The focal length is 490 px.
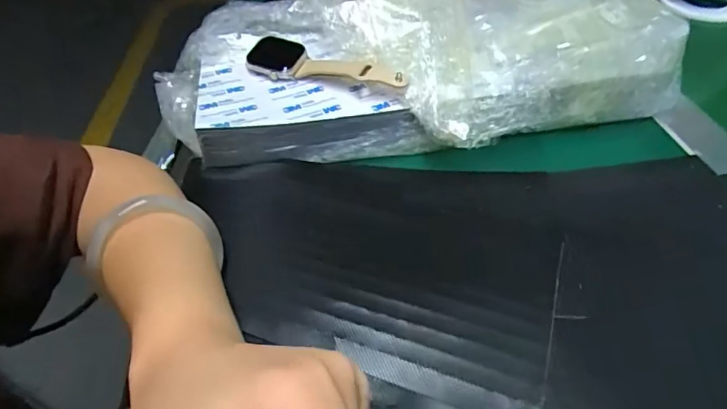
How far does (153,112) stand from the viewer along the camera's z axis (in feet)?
1.789

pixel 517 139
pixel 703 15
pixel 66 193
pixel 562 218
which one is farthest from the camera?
pixel 703 15

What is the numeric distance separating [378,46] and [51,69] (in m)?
0.373

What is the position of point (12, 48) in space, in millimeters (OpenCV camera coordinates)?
(-356, -159, 497)

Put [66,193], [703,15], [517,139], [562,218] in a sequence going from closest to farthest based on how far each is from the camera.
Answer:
[66,193] → [562,218] → [517,139] → [703,15]

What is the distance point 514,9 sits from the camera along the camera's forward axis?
0.385 metres

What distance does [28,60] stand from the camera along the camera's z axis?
0.507m

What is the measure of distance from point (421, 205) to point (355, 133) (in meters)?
0.070

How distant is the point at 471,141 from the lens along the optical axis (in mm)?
319

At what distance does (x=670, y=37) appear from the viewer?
32.6 centimetres

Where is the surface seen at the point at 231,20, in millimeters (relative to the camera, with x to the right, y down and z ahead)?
(-108, -151, 397)

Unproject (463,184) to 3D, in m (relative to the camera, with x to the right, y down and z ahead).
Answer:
(0.069, -0.014, 0.333)

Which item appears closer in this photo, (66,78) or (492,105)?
(492,105)

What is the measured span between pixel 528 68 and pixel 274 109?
177mm

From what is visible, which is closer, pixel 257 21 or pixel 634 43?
pixel 634 43

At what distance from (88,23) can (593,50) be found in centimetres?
46.5

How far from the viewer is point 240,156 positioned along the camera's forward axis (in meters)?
0.342

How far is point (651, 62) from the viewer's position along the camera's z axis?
33.4 cm

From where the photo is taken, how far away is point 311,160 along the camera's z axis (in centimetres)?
35.0

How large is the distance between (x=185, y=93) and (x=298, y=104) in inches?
4.10

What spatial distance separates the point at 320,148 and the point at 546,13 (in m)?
0.212

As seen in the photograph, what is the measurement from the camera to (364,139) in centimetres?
34.5

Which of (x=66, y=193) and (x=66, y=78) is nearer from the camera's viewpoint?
(x=66, y=193)
